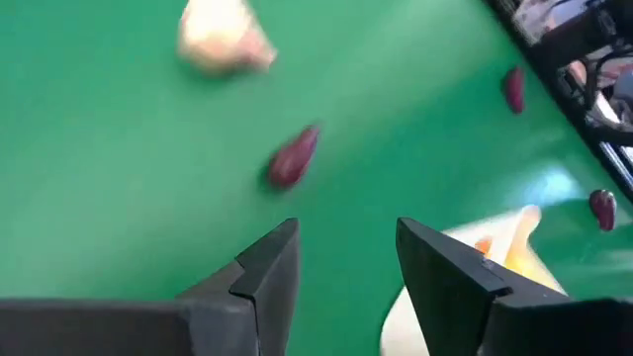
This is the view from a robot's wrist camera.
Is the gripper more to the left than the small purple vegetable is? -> No.
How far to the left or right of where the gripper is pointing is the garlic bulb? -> Left 0.070 m.
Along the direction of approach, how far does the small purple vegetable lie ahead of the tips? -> 0.105 m.
